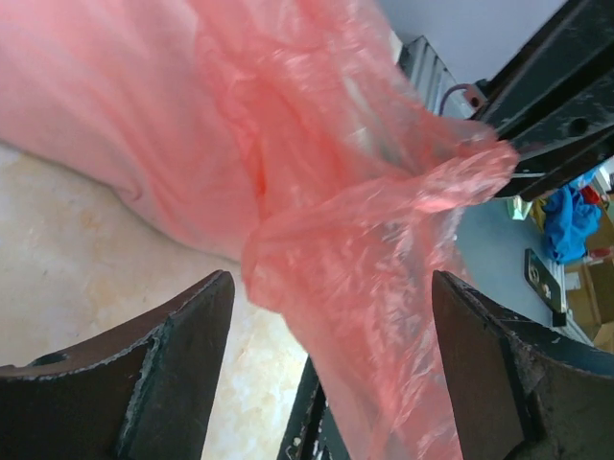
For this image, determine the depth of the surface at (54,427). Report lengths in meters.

I'd say 0.059 m.

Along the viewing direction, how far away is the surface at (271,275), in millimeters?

The depth is 171 mm.

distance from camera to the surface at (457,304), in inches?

It's 4.7 in away.

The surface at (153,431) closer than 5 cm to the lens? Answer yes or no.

No.

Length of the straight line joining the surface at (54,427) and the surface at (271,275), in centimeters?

Best guess: 11.4 cm.

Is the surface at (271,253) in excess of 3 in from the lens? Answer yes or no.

Yes.

